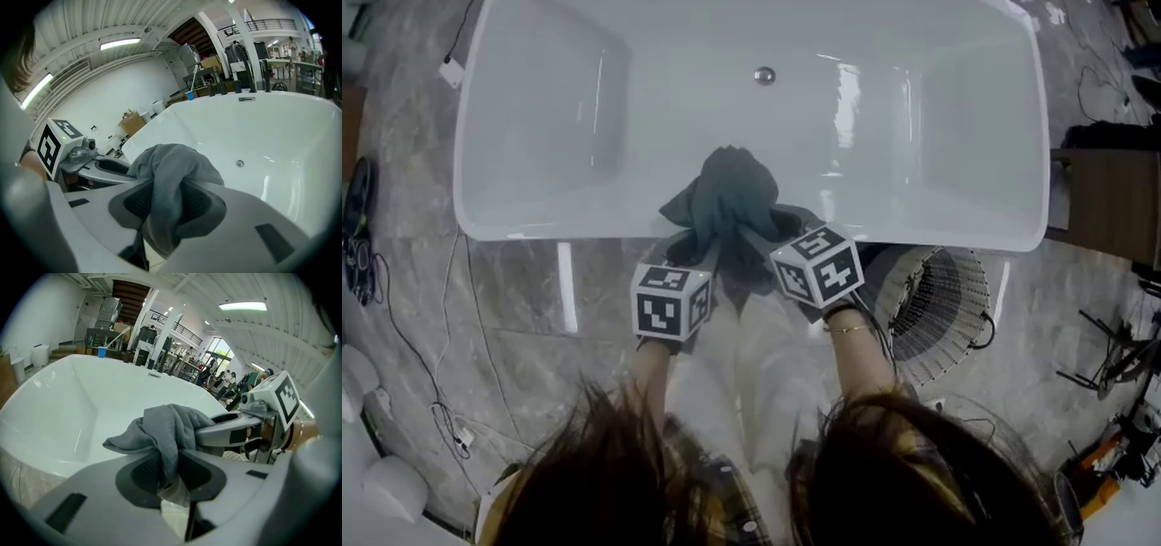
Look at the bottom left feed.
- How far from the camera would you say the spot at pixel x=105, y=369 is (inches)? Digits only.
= 18.2
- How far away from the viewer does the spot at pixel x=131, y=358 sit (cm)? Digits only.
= 211.8
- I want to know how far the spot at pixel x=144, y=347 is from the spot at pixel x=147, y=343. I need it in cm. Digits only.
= 15.0
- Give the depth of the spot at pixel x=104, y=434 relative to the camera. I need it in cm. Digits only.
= 51.1
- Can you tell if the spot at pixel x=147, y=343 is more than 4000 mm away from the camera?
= no
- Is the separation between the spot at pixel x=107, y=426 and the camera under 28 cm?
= no
